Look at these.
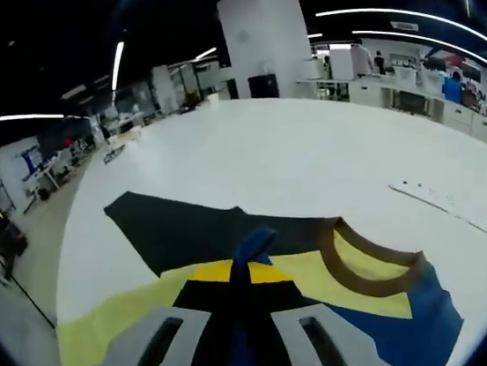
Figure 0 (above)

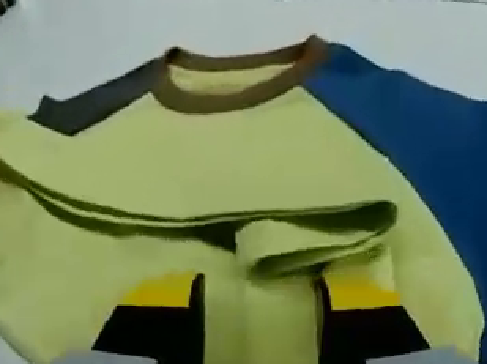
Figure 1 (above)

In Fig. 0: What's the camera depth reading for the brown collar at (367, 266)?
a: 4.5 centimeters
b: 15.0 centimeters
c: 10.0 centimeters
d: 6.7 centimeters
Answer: b
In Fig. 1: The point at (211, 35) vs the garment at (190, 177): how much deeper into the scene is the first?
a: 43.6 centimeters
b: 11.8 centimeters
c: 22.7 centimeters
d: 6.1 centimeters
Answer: b
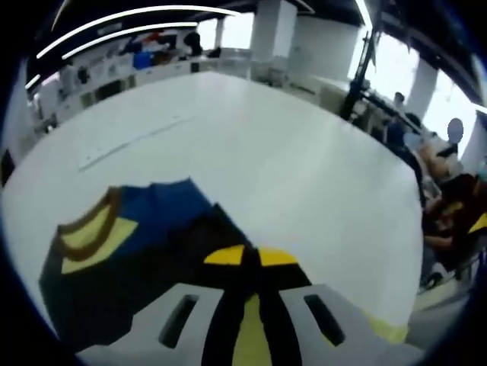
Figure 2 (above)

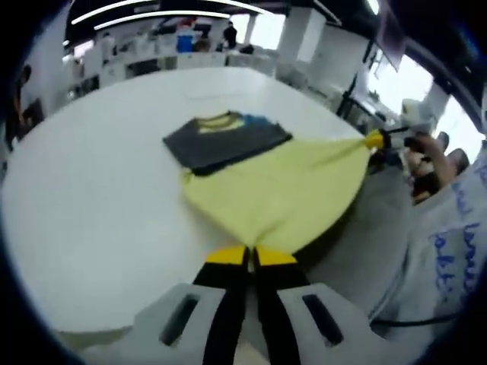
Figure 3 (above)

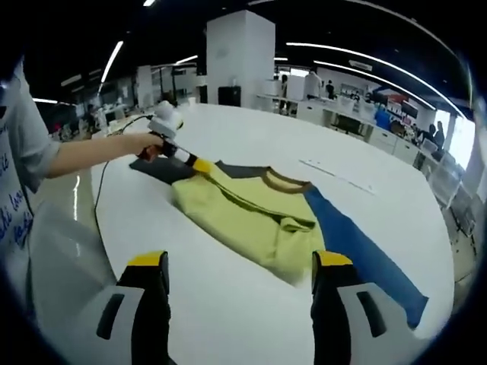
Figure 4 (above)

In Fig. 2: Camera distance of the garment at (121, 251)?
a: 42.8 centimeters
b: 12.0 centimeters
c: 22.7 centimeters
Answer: b
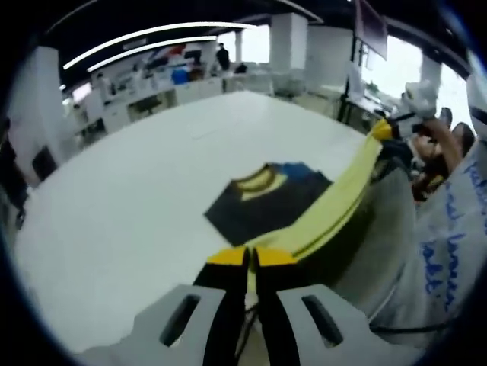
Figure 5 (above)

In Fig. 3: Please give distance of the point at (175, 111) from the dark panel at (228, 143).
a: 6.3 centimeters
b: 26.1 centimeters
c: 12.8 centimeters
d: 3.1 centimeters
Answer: b
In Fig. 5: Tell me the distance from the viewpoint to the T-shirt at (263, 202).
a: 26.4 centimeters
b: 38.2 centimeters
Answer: b
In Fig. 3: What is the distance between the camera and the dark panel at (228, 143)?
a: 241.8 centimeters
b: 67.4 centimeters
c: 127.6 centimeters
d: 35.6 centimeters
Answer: d
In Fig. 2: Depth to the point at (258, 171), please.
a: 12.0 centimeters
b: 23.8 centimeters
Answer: b
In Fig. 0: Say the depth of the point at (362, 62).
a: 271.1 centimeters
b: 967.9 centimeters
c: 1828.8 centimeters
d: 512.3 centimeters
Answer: a
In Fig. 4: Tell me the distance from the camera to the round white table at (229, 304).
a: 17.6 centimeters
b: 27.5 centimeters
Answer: a
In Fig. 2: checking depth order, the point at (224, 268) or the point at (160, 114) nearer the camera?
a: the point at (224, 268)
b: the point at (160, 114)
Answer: a
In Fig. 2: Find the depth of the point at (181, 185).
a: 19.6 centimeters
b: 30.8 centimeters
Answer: a
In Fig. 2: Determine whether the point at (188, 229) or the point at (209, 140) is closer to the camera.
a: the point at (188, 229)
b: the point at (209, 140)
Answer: a
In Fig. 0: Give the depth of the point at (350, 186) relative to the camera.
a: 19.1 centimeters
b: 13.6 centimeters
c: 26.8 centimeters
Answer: c
